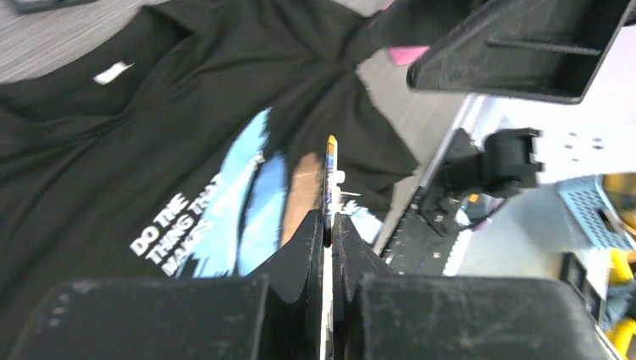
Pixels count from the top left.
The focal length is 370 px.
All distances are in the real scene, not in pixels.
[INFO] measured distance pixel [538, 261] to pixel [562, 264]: 9 cm
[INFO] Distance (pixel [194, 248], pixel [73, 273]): 9 cm
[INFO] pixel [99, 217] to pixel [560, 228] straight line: 84 cm
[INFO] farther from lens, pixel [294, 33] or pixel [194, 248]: pixel [294, 33]
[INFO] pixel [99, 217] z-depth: 32 cm
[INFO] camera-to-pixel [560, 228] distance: 77 cm
